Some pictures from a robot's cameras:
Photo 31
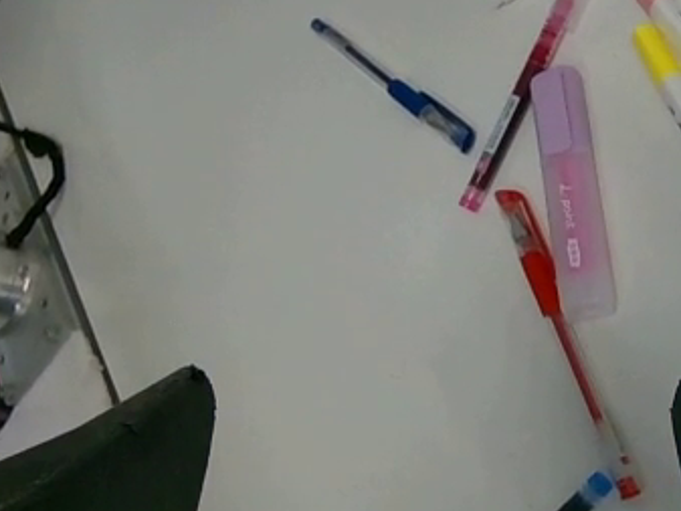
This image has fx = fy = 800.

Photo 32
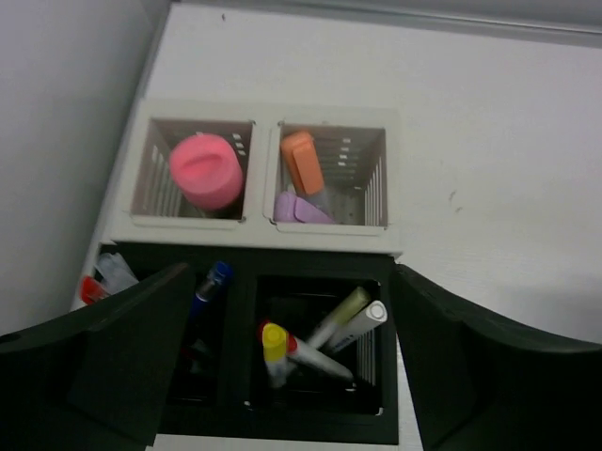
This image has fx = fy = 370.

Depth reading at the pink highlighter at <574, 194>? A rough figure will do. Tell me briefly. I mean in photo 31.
Roughly 33 cm from the viewpoint.
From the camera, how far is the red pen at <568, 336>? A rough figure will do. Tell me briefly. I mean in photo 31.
Maybe 33 cm.
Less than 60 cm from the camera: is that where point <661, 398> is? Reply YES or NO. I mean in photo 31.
YES
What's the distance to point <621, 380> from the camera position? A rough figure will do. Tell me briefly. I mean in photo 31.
About 31 cm.
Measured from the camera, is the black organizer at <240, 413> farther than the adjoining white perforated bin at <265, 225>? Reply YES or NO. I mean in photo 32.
NO
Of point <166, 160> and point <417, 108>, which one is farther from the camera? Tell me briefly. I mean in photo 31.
That's point <166, 160>.
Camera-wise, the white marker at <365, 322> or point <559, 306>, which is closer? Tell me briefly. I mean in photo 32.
The white marker at <365, 322> is nearer the lens.
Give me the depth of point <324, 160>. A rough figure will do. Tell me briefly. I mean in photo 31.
About 46 cm from the camera.
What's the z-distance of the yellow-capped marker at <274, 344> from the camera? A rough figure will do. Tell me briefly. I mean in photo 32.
Approximately 20 cm.
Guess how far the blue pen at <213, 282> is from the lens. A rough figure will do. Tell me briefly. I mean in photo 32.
About 22 cm from the camera.
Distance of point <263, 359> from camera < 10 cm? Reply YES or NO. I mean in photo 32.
NO
